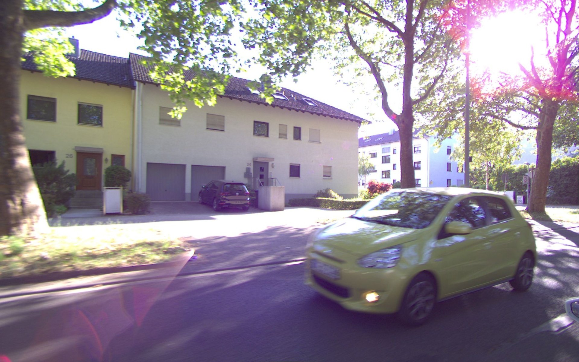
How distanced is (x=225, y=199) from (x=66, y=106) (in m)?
10.5

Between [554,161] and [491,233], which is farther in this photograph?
[554,161]

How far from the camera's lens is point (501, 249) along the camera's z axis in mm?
4137

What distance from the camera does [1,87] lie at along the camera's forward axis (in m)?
5.39

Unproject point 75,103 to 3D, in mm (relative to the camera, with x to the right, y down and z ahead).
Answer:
(-11983, -4248, 16436)

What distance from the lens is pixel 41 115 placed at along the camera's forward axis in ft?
51.4

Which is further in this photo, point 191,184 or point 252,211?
point 191,184

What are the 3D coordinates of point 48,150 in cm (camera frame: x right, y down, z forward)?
(-1475, -191, 1803)

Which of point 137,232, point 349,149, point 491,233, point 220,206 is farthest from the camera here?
point 349,149

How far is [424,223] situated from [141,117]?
1697cm

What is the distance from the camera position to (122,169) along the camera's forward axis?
15905 millimetres

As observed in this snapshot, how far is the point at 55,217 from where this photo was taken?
10165mm

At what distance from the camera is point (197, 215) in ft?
38.4

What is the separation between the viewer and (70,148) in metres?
16.3

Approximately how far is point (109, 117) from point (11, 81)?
13.0 meters

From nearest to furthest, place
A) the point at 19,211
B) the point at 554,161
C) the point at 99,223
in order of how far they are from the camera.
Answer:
the point at 19,211 → the point at 99,223 → the point at 554,161

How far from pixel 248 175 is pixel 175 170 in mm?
4642

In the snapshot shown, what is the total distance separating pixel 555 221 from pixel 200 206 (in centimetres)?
1633

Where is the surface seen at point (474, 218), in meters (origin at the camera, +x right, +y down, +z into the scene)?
(2.32, 0.43, 3.78)

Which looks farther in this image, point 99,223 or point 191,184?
point 191,184

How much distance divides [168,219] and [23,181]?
4673mm

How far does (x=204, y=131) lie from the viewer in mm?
18660

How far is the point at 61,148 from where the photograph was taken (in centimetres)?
1609
